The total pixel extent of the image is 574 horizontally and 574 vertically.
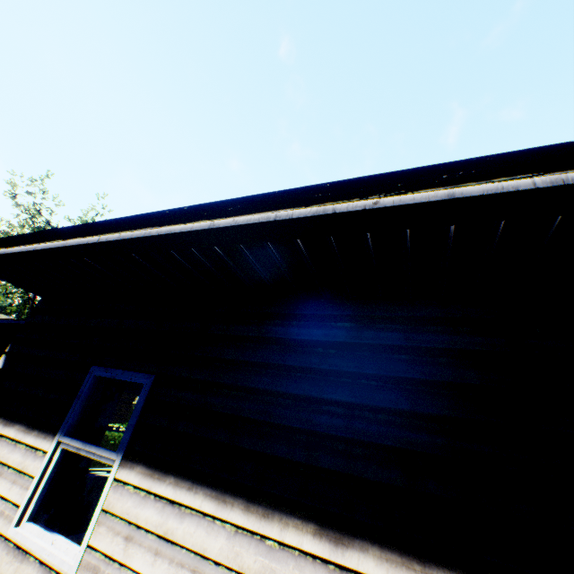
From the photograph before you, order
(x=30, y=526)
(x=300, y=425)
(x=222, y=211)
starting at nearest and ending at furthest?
(x=222, y=211) < (x=300, y=425) < (x=30, y=526)

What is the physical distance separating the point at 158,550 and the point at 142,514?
31cm

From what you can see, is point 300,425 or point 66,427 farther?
point 66,427

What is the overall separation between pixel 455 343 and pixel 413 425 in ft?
2.21

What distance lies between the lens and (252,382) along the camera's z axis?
2.59 m

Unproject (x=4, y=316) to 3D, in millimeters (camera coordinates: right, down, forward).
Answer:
(-18317, 1887, 18578)

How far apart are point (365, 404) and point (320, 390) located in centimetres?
36

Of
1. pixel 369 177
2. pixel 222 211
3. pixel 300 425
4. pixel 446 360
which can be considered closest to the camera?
pixel 369 177

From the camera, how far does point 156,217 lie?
2.09 meters

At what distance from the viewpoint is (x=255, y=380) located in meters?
2.59

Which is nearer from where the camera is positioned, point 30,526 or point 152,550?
point 152,550

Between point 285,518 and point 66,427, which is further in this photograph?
point 66,427

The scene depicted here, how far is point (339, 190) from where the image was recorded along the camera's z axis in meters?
1.54

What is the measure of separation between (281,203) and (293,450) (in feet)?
5.93

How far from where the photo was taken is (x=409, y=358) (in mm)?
2209

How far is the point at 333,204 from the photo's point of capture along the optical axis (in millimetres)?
1599

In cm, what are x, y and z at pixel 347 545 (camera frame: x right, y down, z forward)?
(38, 162, 179)

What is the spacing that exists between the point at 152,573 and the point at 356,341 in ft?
7.57

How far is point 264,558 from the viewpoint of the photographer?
1.92 metres

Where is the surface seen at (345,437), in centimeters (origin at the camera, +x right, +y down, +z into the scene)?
(43, 110, 210)

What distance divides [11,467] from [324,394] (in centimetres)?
357

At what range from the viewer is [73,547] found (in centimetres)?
250

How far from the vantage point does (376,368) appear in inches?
89.0
